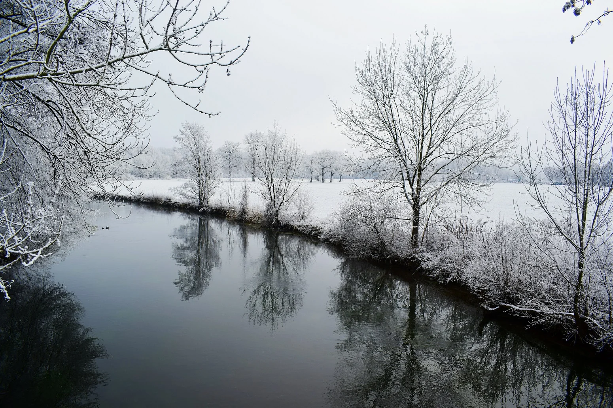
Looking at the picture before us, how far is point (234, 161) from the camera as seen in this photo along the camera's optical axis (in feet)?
215

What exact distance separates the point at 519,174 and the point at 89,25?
8.73 meters

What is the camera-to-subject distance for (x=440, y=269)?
1030cm

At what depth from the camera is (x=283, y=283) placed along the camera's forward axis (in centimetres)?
1051

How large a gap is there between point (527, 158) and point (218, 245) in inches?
502

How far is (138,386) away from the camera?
5293 millimetres

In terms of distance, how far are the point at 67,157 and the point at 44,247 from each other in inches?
157

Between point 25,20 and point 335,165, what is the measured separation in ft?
215

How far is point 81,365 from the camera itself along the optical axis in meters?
5.81

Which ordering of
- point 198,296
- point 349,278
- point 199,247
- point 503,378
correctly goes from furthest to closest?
point 199,247 → point 349,278 → point 198,296 → point 503,378

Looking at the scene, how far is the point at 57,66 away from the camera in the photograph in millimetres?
3379

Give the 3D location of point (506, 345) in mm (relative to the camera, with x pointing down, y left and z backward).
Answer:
(2963, -4187, -6961)

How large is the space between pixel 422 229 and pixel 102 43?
35.6ft

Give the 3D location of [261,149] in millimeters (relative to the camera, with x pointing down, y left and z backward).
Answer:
(-3449, 2817, -20812)

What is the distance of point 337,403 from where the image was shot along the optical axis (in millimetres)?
4992

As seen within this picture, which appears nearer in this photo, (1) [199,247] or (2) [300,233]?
(1) [199,247]

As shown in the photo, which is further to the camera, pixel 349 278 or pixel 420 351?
pixel 349 278

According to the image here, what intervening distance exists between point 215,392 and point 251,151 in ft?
66.4

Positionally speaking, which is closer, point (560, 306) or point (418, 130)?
point (560, 306)

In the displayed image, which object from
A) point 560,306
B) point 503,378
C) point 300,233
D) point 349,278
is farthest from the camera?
point 300,233

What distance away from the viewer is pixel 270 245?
16.0 meters

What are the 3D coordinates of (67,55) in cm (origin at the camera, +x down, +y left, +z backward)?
(-228, 365, -507)

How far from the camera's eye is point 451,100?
11062 mm
